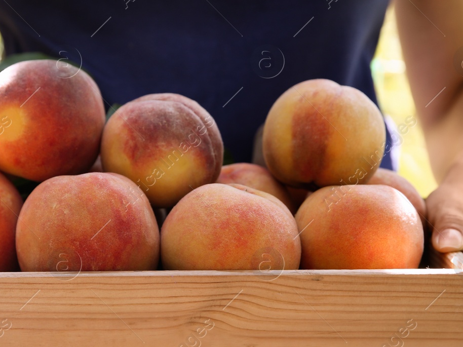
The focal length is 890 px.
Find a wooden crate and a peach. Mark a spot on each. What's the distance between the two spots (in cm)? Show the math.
Wooden crate: pixel (172, 341), depth ~ 47.4 cm
Peach: pixel (87, 226), depth ~ 50.8 cm
Gap across the image ~ 7.6 cm
Depth gap = 50.8 - 47.4 = 3.4 cm
Distance = sqrt(gap across the image**2 + depth gap**2) = sqrt(7.6**2 + 3.4**2) = 8.3 cm
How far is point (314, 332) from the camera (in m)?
0.47
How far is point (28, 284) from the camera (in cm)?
47.7
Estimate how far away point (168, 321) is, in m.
0.47
